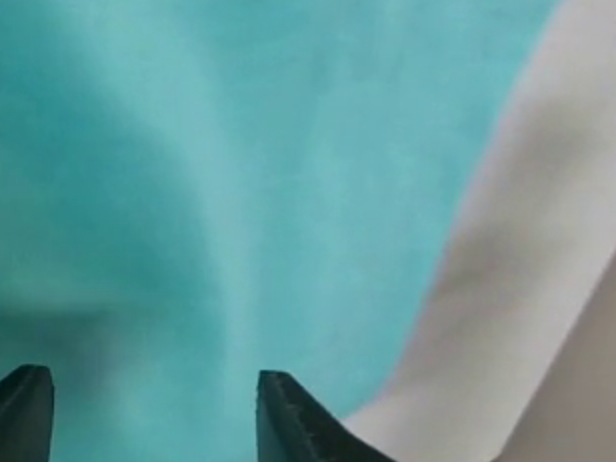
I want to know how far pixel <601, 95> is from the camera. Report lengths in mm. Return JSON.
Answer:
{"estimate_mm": 443}
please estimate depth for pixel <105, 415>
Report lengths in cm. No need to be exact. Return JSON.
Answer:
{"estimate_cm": 18}
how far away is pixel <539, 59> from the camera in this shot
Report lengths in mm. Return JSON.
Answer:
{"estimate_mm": 345}
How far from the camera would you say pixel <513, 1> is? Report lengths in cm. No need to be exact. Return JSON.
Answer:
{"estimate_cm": 23}
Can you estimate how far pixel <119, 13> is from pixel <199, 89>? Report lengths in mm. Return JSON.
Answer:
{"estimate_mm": 25}
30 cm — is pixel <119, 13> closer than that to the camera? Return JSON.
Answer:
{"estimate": true}
